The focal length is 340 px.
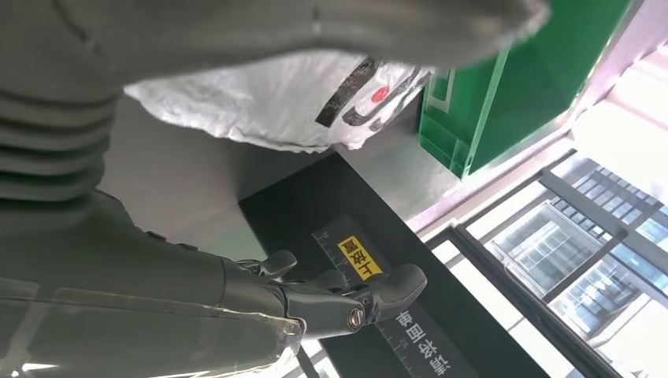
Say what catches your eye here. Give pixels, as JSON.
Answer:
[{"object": "package", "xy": [276, 101]}, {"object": "inbound machine", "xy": [410, 316]}]

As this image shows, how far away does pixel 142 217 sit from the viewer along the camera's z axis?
1.151ft

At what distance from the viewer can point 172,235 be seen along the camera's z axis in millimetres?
393
